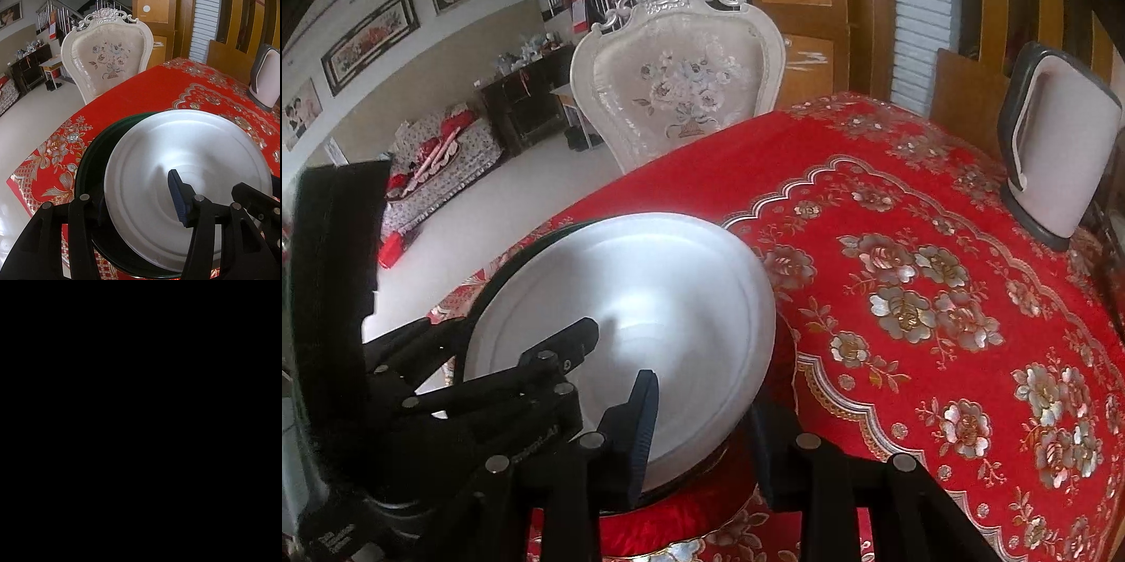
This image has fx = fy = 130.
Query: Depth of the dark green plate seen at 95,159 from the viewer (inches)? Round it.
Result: I'd estimate 4 inches.
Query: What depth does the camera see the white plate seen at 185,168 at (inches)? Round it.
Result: Close to 5 inches.
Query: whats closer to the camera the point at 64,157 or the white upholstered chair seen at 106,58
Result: The point at 64,157, by the look of it.
